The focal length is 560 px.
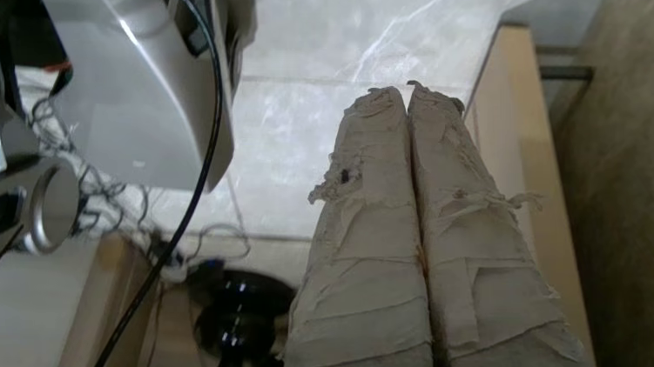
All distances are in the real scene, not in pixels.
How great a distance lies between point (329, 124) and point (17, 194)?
0.480 meters

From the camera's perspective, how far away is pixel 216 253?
139.3cm

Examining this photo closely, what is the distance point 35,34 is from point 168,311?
974 millimetres

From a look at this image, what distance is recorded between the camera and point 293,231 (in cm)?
127.5

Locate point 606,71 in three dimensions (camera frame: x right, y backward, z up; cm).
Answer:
(35.8, -69.1, 14.3)

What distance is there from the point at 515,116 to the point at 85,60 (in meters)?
0.469

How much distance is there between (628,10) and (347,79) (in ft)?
1.306

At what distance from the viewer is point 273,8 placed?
75.8cm

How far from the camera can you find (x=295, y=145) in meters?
1.011

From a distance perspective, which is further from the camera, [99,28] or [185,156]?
[185,156]

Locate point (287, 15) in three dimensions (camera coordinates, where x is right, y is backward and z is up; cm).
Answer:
(-5.3, -76.7, 23.3)

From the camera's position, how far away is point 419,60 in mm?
816

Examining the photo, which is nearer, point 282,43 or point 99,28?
point 99,28

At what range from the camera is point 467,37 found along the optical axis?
0.772 m

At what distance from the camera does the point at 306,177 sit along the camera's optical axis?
1.098m

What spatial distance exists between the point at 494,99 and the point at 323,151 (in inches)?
14.36

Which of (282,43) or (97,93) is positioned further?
(282,43)

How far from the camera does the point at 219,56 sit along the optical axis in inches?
22.87

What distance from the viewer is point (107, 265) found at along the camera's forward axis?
4.235ft

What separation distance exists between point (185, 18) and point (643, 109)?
49.5 cm

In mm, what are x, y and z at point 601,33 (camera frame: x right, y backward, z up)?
(358, -701, 195)
